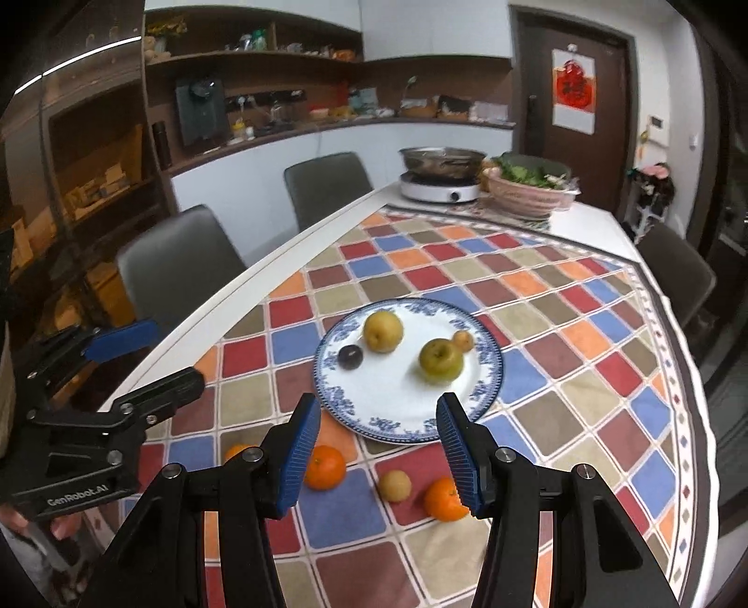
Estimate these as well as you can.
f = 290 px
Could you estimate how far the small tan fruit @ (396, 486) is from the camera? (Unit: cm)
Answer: Around 20.7 cm.
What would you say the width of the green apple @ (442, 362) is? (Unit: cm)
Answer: 4.6 cm, roughly.
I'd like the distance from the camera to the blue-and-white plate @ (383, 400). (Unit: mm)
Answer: That's 295 mm.
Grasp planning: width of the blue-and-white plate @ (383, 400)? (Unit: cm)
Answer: Best guess: 21.2 cm.
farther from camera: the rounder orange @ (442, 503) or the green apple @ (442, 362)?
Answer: The more distant is the green apple.
